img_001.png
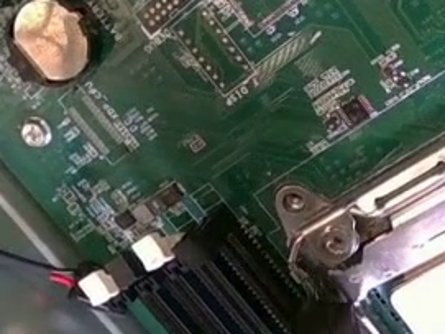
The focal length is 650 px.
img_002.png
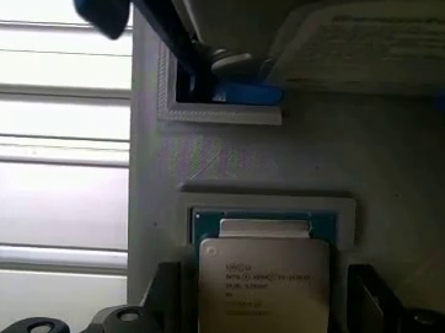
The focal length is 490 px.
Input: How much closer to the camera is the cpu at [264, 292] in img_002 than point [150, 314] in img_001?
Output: 3.2 cm.
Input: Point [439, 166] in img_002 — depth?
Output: About 16.2 cm.
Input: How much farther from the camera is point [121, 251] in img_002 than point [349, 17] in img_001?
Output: 3.8 cm.
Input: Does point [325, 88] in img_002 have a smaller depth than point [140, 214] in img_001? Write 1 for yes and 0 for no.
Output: 1
